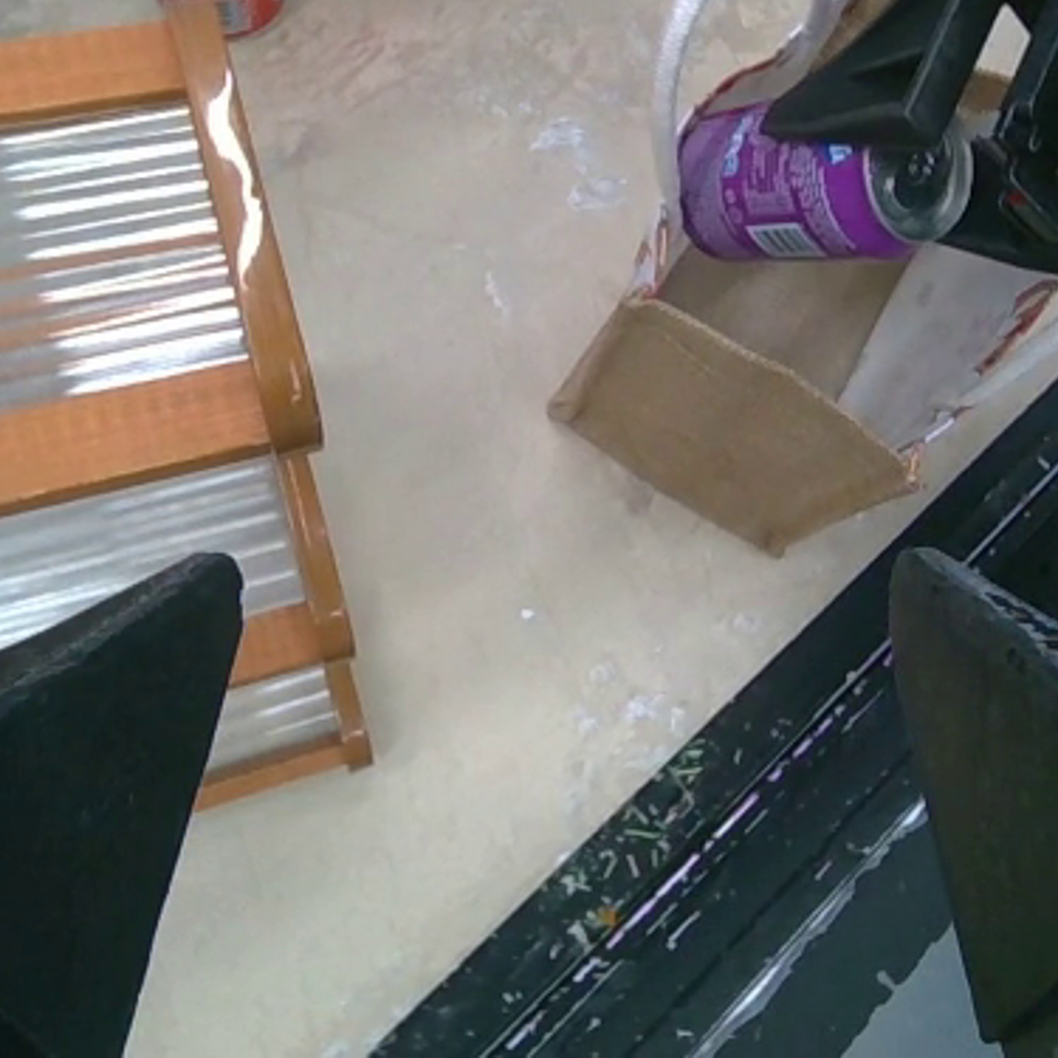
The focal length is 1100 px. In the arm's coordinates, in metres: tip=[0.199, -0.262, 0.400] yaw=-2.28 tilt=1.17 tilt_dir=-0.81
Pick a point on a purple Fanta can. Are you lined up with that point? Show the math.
Purple Fanta can: at (763, 198)
Spot straight below the gripper: (396, 707)
Offset right in the image ~ 0.111 m
Offset up in the image ~ 0.172 m
Image right, in the arm's axes = (cos(yaw), sin(yaw)) = (cos(-2.28), sin(-2.28)) = (-0.651, -0.759)
Image up, in the arm's axes = (-sin(yaw), cos(yaw)) = (0.759, -0.651)
Move = offset right * image right + offset up * image up = 0.111 * (-0.651, -0.759) + 0.172 * (0.759, -0.651) = (0.058, -0.196) m
New position = tip + move = (0.199, -0.262) + (0.058, -0.196) = (0.257, -0.458) m
Distance to move = sqrt(0.058**2 + (-0.196)**2) = 0.204 m
Lined up (within 0.02 m)? 0.204 >= 0.02, so no
